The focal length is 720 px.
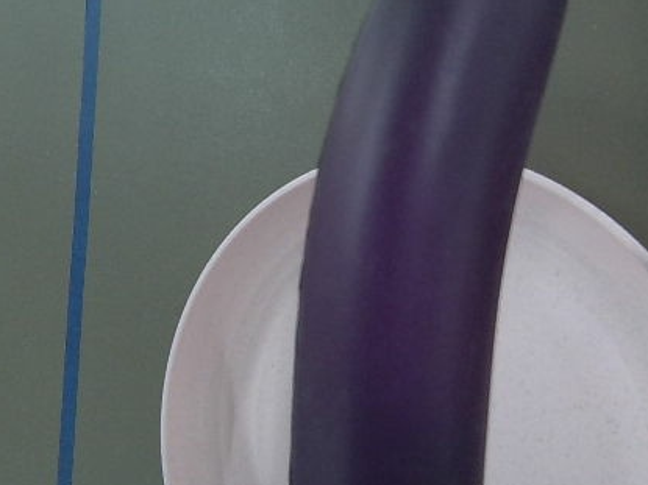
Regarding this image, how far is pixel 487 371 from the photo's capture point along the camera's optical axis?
0.414ft

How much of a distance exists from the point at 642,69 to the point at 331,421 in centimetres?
17.2

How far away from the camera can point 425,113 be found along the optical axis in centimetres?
11.3

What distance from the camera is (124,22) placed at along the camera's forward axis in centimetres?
35.2

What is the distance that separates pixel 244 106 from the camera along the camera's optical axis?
1.026ft

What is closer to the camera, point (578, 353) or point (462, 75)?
point (462, 75)

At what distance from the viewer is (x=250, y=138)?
0.310 m

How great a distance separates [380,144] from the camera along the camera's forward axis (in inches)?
4.52

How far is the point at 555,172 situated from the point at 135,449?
8.81 inches

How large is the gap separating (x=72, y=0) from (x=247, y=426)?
23.4cm

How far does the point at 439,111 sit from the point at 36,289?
31.4 centimetres

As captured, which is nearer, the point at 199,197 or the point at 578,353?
the point at 578,353

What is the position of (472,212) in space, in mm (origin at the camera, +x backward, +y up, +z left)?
(-116, 5, -24)

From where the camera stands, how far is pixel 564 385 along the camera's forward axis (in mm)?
235

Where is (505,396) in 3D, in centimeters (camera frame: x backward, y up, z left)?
(-24.5, -5.2, -6.1)

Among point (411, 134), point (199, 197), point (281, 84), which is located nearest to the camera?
point (411, 134)

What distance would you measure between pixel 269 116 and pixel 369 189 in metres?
0.198

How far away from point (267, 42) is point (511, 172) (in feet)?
0.680

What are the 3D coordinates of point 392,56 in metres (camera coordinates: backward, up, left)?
(-0.117, 0.030, -0.011)

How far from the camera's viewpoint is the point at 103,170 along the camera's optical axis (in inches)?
13.96

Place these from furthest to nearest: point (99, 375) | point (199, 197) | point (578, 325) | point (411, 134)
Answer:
point (99, 375), point (199, 197), point (578, 325), point (411, 134)

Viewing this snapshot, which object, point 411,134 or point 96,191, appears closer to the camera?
point 411,134

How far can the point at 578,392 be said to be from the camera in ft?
0.763
